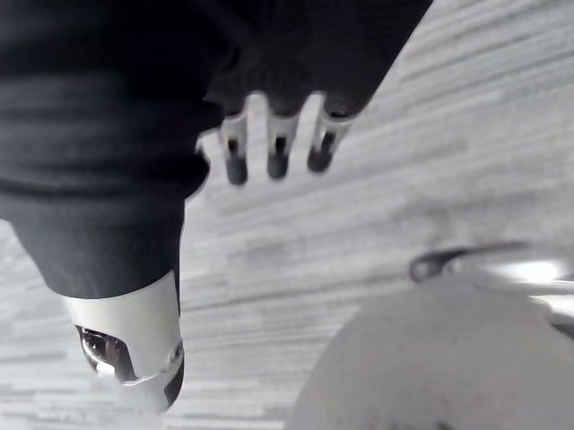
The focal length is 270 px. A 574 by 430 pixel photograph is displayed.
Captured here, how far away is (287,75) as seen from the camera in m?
0.078

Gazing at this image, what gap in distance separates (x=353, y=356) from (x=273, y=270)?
0.460 meters

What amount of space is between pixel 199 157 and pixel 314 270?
1.804 feet

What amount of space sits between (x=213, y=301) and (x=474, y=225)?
59.3 cm

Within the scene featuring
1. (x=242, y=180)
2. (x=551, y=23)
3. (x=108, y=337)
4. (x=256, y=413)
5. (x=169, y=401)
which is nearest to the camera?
(x=108, y=337)

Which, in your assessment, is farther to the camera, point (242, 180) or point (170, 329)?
point (242, 180)

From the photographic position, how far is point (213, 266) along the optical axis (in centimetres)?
69.3

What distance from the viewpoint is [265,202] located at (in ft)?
2.112

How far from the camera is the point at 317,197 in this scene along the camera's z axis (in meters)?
0.599

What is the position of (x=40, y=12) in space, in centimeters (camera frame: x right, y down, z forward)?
(-2.8, -2.5, 3.0)

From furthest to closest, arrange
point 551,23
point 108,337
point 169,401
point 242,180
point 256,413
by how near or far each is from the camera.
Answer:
point 256,413, point 551,23, point 242,180, point 169,401, point 108,337

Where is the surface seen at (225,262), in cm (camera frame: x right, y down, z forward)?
(-13.6, 9.3, 67.9)

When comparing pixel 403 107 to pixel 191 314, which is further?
pixel 191 314

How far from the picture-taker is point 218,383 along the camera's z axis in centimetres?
67.5

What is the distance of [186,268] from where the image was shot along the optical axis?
2.375 feet

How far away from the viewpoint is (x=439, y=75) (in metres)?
0.521

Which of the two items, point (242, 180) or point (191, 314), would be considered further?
point (191, 314)

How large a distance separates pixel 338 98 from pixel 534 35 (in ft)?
2.091

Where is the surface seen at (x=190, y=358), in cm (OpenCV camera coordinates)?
(-23.3, 34.8, 70.8)

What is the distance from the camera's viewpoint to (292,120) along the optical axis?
0.425 feet

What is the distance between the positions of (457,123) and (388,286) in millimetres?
336

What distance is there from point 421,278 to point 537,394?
414 millimetres

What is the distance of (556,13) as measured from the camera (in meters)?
0.454
